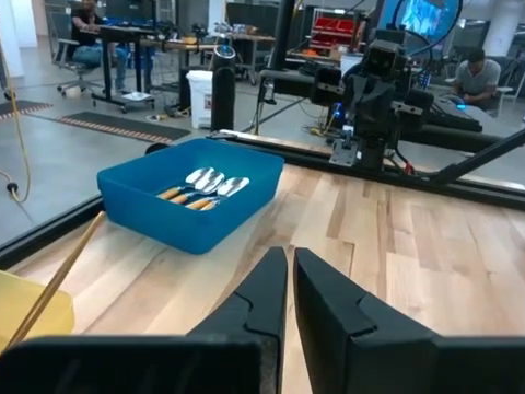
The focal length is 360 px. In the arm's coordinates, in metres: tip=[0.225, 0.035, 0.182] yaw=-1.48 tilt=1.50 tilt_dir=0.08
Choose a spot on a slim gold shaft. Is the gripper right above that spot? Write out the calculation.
Slim gold shaft: pixel (47, 294)
Spot straight below the gripper: below the image
Gap right in the image ≈ -0.154 m
Gap up in the image ≈ 0.118 m
Image right, in the arm's axes = (cos(yaw), sin(yaw)) = (cos(-1.48), sin(-1.48)) = (0.091, -0.996)
Image up, in the arm's axes = (-sin(yaw), cos(yaw)) = (0.996, 0.091)
Move = gap right * image right + gap up * image up = -0.154 * (0.091, -0.996) + 0.118 * (0.996, 0.091) = (0.104, 0.164) m
New position = tip + move = (0.225, 0.035) + (0.104, 0.164) = (0.329, 0.199) m
Length of the move = sqrt(0.104^2 + 0.164^2) = 0.194 m
Lined up (within 0.02 m)? 0.194 >= 0.02, so no
